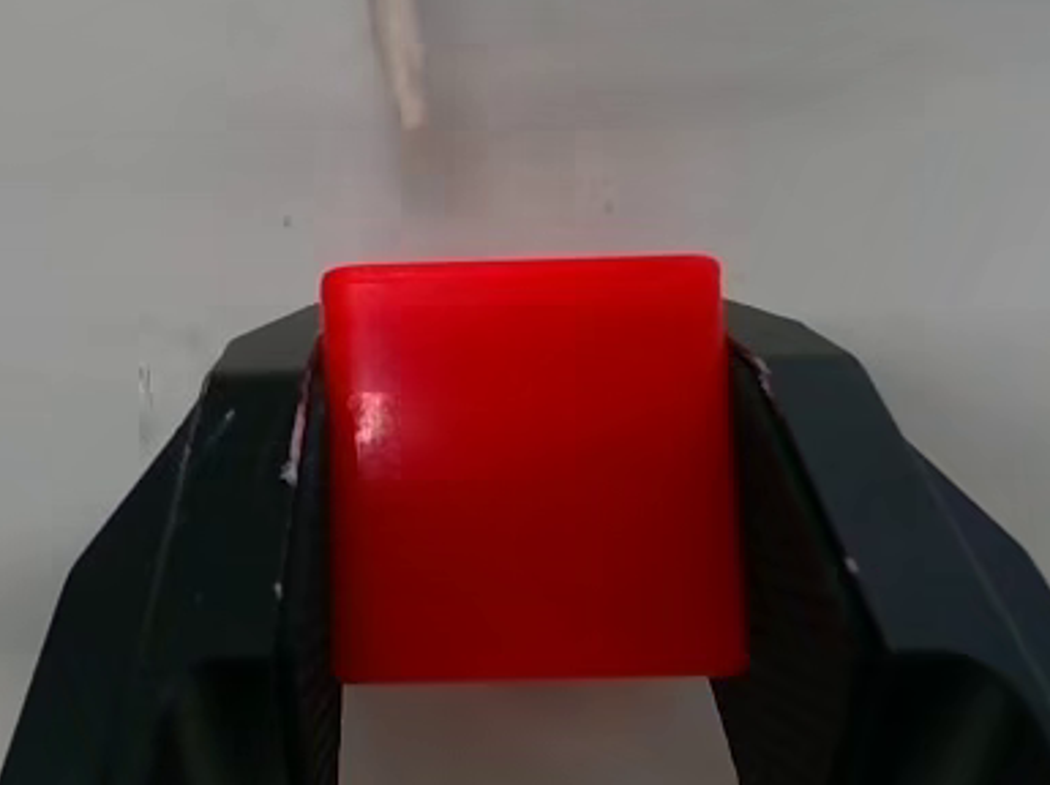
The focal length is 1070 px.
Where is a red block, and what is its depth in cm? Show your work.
Position in the image: (530, 481)
Edges: (527, 263), (540, 677)
Span in pixels = √((540 − 527)² + (677 − 263)²) = 414 px
True span ≈ 2.9 cm
Depth = focal length × true span / span in pixels = 1070 × 2.9 / 414 = 7.5 cm
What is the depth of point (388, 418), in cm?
7.7
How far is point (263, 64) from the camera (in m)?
0.110
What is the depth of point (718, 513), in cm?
7.5
